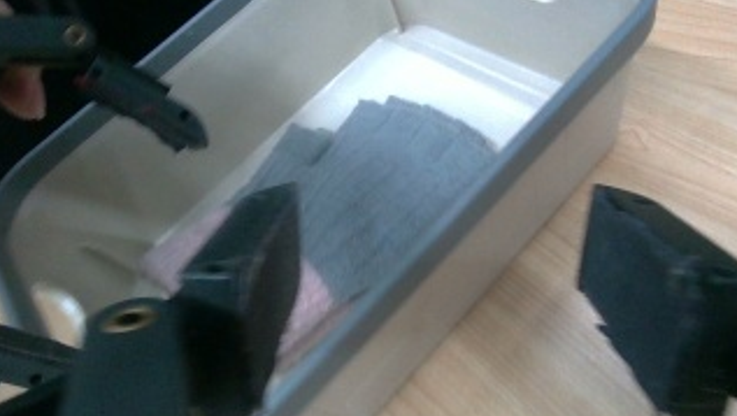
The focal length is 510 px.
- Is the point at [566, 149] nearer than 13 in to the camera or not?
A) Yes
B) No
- A
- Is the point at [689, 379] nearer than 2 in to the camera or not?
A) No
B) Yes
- A
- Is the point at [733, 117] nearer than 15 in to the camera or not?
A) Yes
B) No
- A
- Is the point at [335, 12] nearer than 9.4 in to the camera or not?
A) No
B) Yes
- A
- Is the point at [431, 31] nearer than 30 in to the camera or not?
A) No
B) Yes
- B
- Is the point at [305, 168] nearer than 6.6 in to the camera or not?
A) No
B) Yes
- A
